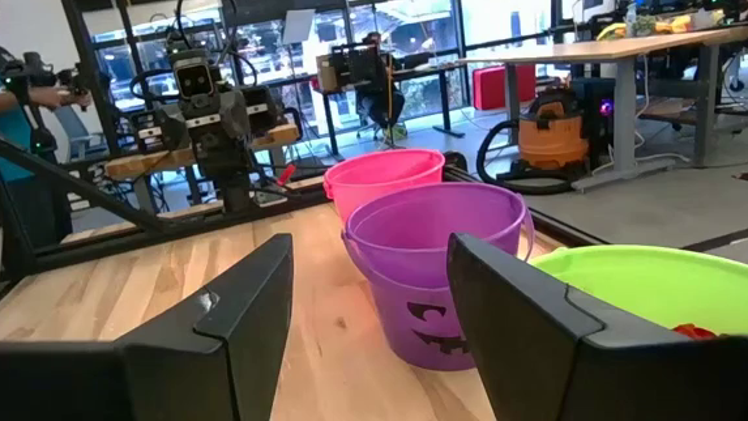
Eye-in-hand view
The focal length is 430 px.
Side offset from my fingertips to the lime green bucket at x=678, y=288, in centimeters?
Right 17.8 cm.
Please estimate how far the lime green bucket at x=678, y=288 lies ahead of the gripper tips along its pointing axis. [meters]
0.104 m.
